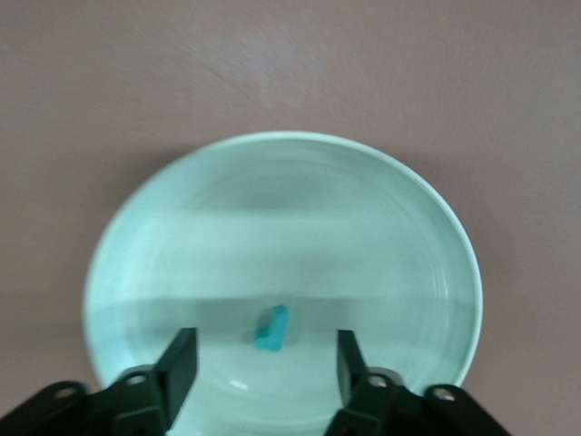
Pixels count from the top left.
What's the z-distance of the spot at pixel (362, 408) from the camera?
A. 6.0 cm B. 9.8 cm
B.
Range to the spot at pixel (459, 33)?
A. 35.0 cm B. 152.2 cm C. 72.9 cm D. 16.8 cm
D.
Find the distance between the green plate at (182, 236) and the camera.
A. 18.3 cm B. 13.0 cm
A.
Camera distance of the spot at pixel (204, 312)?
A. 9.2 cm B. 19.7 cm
B.
